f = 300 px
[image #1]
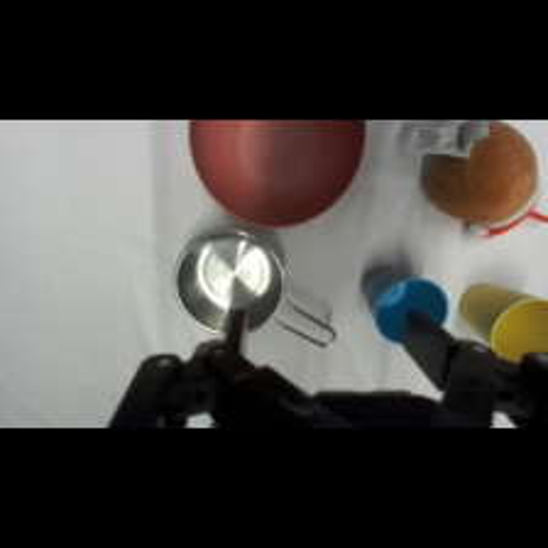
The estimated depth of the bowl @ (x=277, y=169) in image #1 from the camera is 0.357 m.
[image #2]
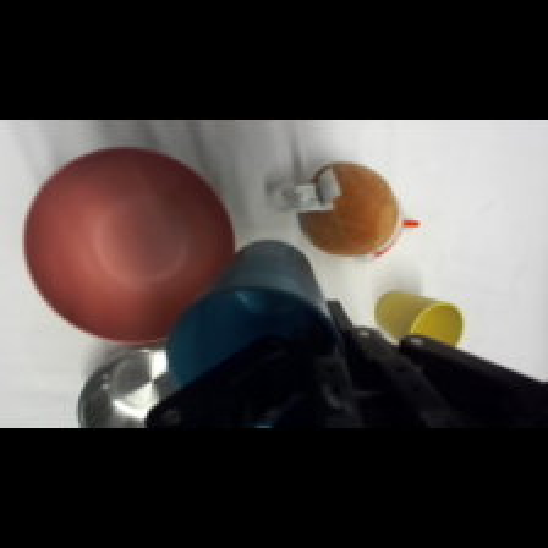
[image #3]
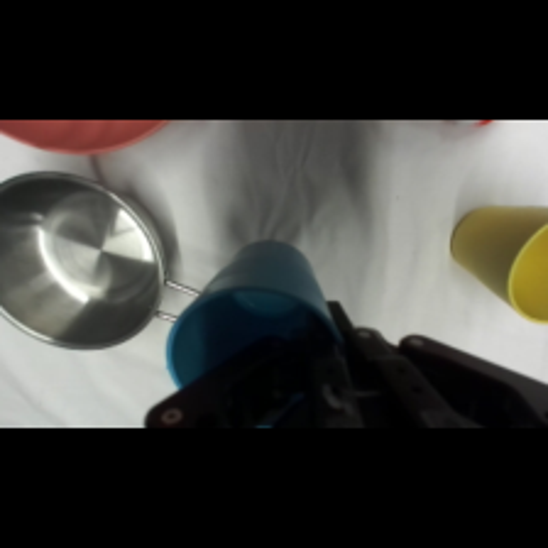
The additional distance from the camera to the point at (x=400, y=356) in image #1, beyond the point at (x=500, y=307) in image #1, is 0.100 m.
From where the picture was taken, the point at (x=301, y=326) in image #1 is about 0.424 m away.
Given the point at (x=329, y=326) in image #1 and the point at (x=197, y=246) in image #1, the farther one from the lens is the point at (x=329, y=326) in image #1.
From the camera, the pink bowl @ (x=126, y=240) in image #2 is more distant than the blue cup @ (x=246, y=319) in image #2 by 0.123 m.
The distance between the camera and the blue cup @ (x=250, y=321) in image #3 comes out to 0.189 m.
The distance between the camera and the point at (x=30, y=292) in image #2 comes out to 0.304 m.
